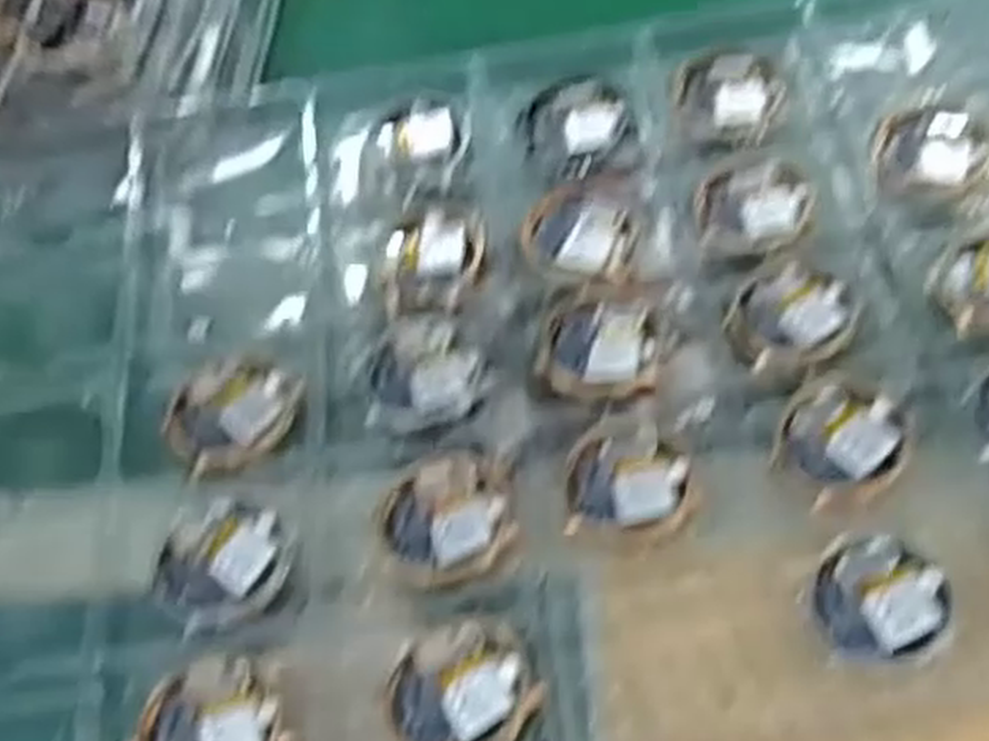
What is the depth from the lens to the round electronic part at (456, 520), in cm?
36.2
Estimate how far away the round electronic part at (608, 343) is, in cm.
39.2
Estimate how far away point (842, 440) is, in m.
0.355
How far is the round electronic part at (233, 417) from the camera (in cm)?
38.6
